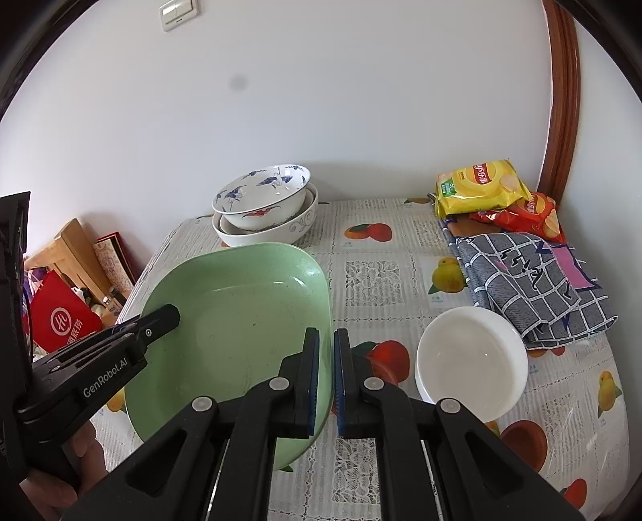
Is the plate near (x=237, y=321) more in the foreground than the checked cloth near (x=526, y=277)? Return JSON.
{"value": true}
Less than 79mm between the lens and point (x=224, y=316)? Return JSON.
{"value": false}
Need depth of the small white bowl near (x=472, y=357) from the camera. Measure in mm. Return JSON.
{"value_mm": 231}
